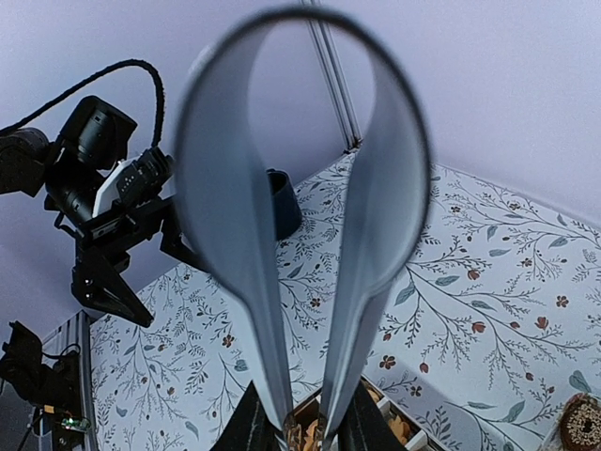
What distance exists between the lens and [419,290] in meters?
0.36

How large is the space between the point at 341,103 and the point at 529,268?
52.6 centimetres

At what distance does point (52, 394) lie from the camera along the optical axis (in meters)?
0.33

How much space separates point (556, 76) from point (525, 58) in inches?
1.87

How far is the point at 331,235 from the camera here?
1.616ft

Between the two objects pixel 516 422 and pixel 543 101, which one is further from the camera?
pixel 543 101

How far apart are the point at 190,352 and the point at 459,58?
0.57 meters

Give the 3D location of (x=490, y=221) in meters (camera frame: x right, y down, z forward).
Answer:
(0.267, -0.004, 0.399)

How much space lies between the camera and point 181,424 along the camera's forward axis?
0.31 m

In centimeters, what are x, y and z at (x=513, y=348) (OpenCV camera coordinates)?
(21.5, 12.6, 25.9)

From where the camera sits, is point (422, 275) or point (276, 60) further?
point (276, 60)

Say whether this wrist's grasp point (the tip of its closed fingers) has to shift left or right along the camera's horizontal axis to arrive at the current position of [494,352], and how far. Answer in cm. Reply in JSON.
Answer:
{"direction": "right", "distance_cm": 19.4}

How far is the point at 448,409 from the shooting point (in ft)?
0.80

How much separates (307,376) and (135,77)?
529mm

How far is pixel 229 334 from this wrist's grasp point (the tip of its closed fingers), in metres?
0.34

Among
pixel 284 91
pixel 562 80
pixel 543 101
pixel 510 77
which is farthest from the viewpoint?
pixel 284 91

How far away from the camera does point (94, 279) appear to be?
0.23 m

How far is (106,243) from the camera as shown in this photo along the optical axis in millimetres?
253

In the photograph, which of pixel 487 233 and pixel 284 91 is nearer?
pixel 487 233

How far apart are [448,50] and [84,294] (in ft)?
1.81

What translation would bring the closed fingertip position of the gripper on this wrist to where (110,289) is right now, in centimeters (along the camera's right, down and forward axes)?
(-15.8, 0.2, 13.4)

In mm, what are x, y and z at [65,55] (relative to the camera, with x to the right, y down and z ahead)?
(-390, -277, 378)

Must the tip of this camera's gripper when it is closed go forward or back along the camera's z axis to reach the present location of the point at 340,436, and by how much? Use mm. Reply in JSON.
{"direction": "back", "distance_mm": 30}

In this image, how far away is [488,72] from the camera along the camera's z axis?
0.37 meters

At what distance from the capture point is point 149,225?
0.944 feet

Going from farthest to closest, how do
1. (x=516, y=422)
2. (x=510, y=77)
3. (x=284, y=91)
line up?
(x=284, y=91) → (x=510, y=77) → (x=516, y=422)

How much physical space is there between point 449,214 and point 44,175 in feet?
1.69
